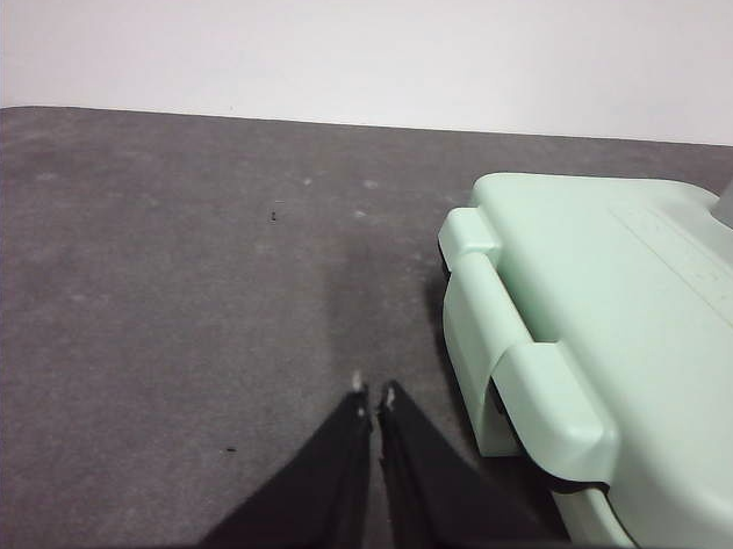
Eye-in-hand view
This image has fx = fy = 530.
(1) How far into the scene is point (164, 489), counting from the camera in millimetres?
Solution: 232 millimetres
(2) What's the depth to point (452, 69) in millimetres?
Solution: 672 millimetres
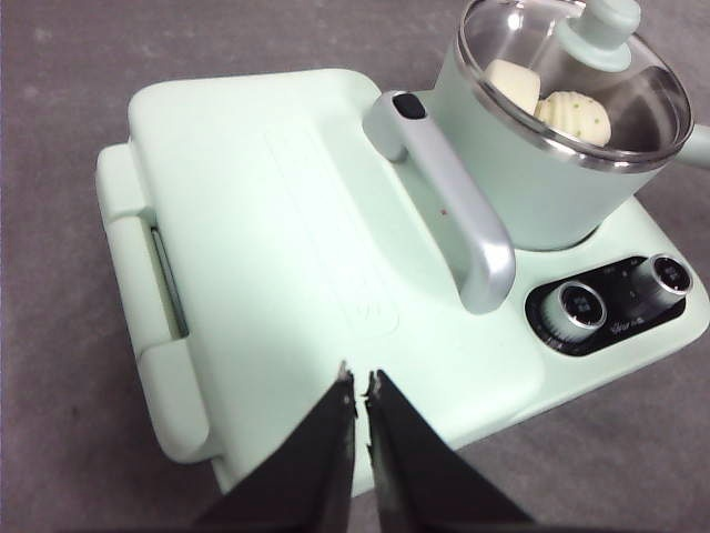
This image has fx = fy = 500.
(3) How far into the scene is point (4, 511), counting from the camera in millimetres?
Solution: 250 millimetres
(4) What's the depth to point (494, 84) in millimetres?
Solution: 285 millimetres
